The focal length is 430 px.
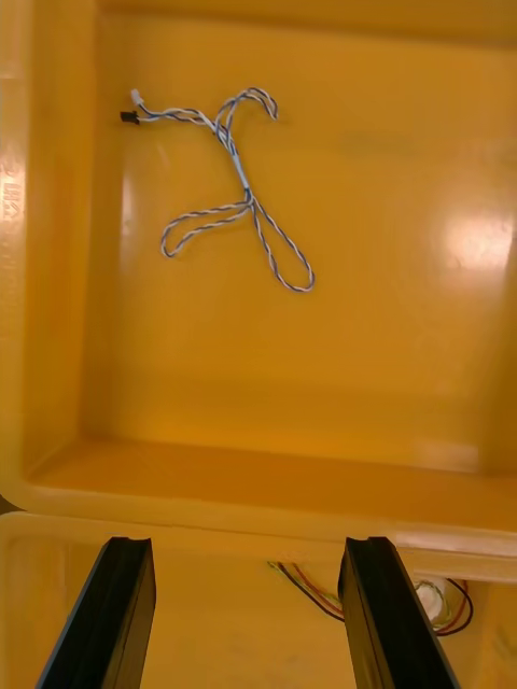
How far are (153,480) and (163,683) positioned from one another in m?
0.184

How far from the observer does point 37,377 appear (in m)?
0.226

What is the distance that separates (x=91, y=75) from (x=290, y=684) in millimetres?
431

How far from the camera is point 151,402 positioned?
282mm

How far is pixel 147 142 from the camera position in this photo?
259 millimetres

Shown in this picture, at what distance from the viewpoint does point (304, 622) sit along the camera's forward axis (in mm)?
300

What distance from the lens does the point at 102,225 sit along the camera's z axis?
0.266 meters

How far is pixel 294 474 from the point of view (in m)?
0.262

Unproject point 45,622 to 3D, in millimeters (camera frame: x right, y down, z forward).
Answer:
(-134, 184, 278)

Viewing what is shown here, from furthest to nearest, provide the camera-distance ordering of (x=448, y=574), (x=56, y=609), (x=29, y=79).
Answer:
1. (x=56, y=609)
2. (x=448, y=574)
3. (x=29, y=79)

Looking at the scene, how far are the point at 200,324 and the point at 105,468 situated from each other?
0.104m

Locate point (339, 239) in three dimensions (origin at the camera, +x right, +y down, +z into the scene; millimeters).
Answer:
(56, -65, 265)

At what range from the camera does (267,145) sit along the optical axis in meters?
0.258

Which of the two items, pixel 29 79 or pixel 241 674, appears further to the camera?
pixel 241 674

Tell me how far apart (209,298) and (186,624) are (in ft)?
0.765

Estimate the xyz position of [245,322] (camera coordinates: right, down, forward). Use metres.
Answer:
(-0.003, -0.014, 0.273)

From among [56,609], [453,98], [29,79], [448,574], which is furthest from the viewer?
[56,609]

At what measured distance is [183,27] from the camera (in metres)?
0.251

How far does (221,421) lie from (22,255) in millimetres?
153

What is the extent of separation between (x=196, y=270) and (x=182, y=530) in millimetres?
152

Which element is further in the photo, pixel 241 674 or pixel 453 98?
pixel 241 674

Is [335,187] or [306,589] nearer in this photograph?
[335,187]

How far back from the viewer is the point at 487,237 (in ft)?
0.866
